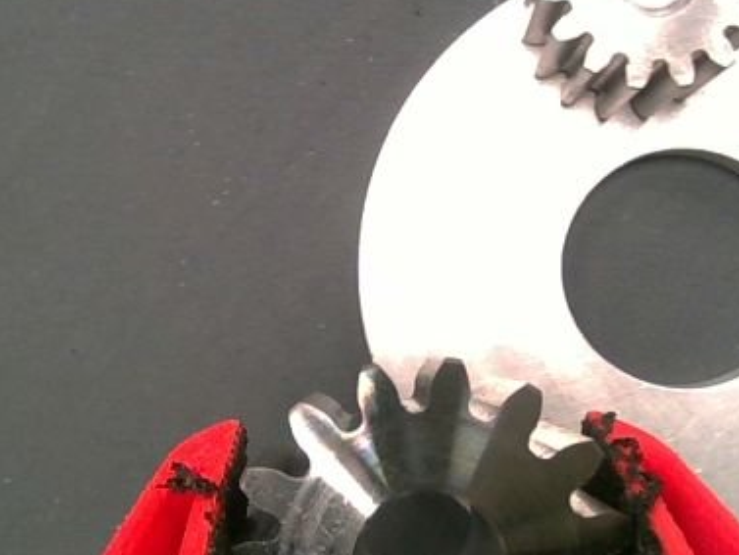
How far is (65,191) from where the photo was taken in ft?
0.563

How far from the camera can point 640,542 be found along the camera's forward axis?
3.14 inches

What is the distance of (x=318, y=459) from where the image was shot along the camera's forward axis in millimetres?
83

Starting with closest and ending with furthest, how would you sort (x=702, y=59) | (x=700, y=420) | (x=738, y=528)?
(x=738, y=528)
(x=702, y=59)
(x=700, y=420)

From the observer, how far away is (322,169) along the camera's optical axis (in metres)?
0.172

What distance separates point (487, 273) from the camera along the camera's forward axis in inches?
6.54

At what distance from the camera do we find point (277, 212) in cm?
17.2

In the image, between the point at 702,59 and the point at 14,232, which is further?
the point at 14,232

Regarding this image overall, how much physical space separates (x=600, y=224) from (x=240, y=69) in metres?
0.090

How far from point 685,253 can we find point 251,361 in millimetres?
100

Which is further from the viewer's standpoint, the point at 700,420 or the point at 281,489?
the point at 700,420

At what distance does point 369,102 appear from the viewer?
173 millimetres

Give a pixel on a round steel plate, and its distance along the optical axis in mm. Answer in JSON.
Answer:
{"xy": [498, 204], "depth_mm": 166}

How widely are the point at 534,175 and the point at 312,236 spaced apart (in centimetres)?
5.1

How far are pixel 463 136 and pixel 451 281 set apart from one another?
0.032 metres

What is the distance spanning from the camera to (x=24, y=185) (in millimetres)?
171

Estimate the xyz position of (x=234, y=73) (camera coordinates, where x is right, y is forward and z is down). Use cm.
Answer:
(-3.2, 17.4, -4.8)

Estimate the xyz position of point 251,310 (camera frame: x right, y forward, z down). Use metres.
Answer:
(-0.027, 0.171, 0.007)
